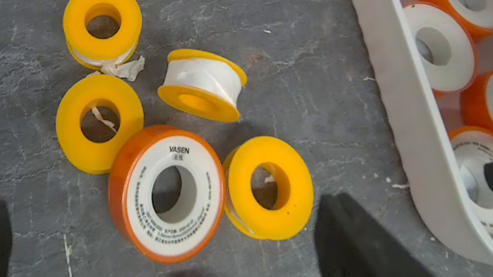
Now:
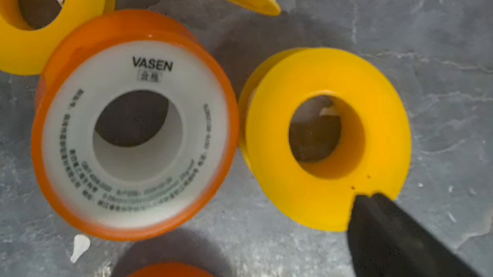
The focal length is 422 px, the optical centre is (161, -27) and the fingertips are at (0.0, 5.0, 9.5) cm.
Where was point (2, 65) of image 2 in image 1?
[85, 167]
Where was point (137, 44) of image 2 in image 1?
[171, 138]
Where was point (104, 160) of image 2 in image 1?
[157, 211]
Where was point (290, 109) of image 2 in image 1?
[250, 172]
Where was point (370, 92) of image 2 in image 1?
[289, 159]
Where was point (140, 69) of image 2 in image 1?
[173, 153]
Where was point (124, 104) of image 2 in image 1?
[163, 178]
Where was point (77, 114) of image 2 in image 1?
[143, 182]
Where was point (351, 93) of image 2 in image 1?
[280, 160]
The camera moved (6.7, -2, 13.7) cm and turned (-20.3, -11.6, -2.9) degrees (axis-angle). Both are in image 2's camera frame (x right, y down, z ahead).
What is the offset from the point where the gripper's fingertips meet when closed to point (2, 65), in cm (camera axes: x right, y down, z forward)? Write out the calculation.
Same point in image 1: (85, 167)
Lens distortion: small
Without the rotation = (85, 167) rotated by (20.3, 11.6, 2.9) degrees = (170, 2)
Disparity in x = 170 - 2 = 168 px
Pixels from centre = 170 - 161 = 9 px
Depth = (focal length * move right - pixels from centre * move ahead) / disparity = (422 * 6.7 - 9 * 13.7) / 168 = (2827.4 - 123.3) / 168 = 2704.1 / 168 = 16.1 cm
Right of the camera ~ -6.0 cm
Down from the camera ~ 3.3 cm
From the fingertips = (right, down, depth) - fingertips = (-6.0, 3.3, 16.1) - (0.0, 5.0, 9.5) = (-6.0, -1.7, 6.6) cm
Is that point where the fingertips would close? no
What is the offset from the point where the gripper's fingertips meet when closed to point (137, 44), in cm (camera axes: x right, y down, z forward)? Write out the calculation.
Same point in image 1: (171, 138)
Lens distortion: small
Without the rotation = (171, 138) rotated by (20.3, 11.6, 2.9) degrees = (251, -15)
Disparity in x = 251 - 137 = 114 px
Pixels from centre = 251 - 161 = 90 px
Depth = (focal length * move right - pixels from centre * move ahead) / disparity = (422 * 6.7 - 90 * 13.7) / 114 = (2827.4 - 1233) / 114 = 1594.4 / 114 = 14.0 cm
Right of the camera ~ -0.8 cm
Down from the camera ~ 2.2 cm
From the fingertips = (right, down, depth) - fingertips = (-0.8, 2.2, 14.0) - (0.0, 5.0, 9.5) = (-0.8, -2.8, 4.5) cm
Is that point where the fingertips would close? no
